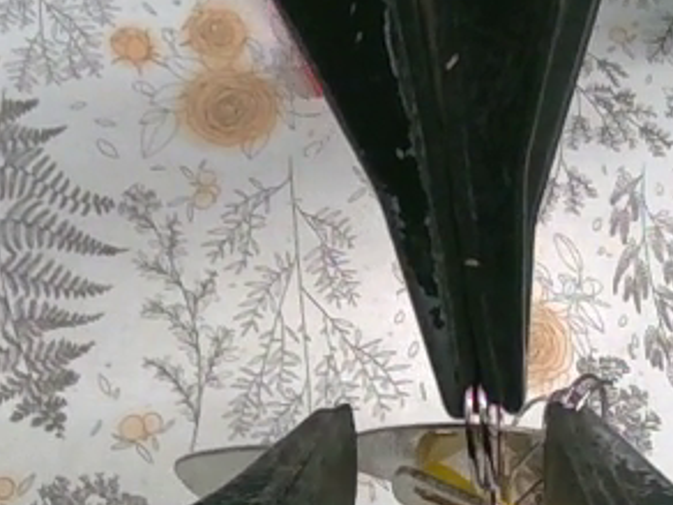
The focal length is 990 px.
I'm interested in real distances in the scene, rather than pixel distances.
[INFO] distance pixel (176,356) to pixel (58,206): 0.087m
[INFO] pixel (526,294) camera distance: 0.133m
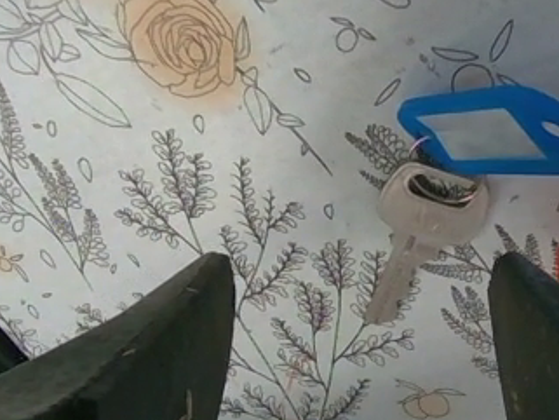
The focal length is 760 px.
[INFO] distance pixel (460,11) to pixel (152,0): 0.067m
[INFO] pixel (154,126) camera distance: 0.186m
